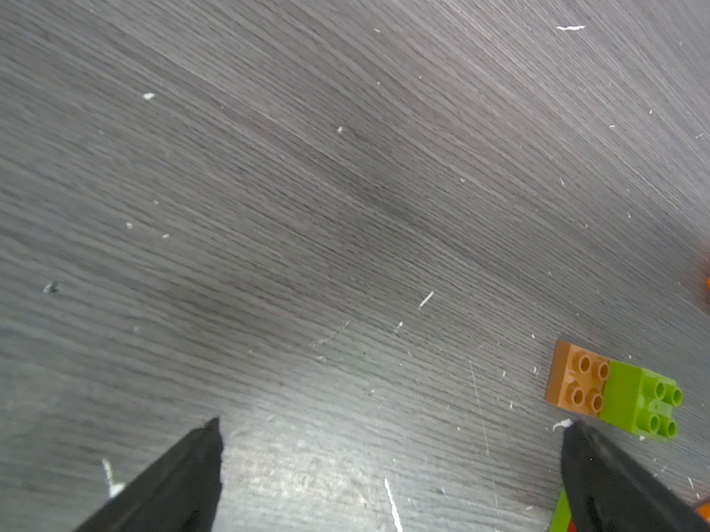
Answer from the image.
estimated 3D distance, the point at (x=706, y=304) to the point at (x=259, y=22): 337 millimeters
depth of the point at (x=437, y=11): 170 millimeters
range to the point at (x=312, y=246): 152 millimeters
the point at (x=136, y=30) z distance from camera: 129 millimeters
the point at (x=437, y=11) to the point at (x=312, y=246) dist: 123 millimeters
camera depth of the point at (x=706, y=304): 254 millimeters
